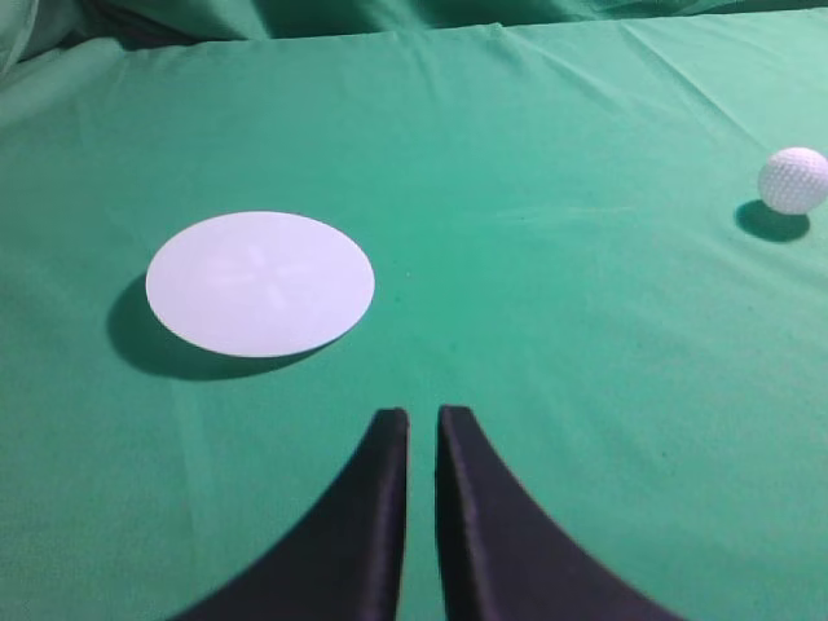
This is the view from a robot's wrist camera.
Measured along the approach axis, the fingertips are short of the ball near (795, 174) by 0.28 m.
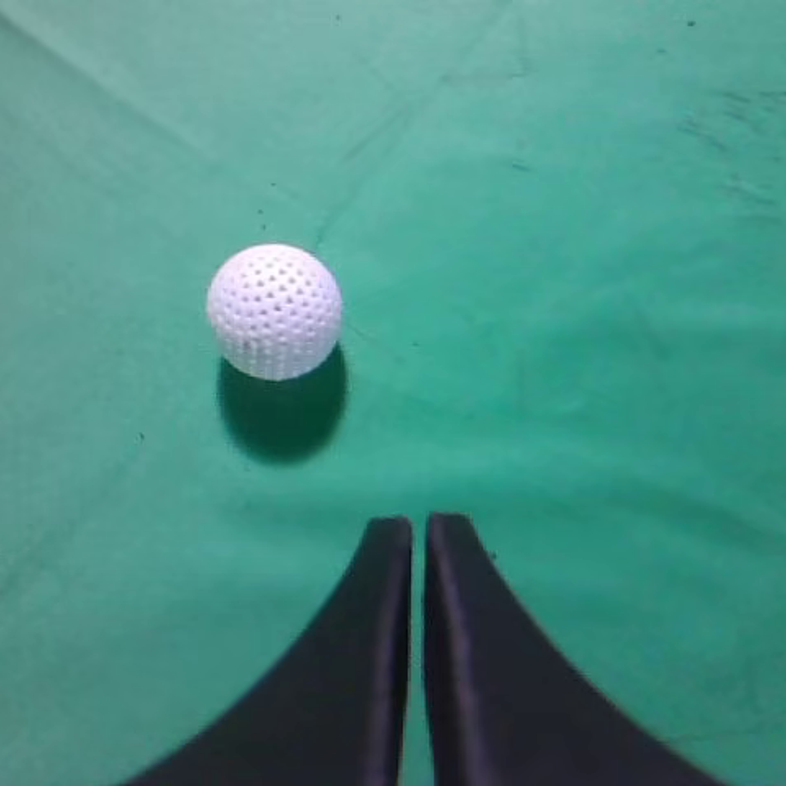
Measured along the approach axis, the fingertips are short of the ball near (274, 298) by 0.11 m.
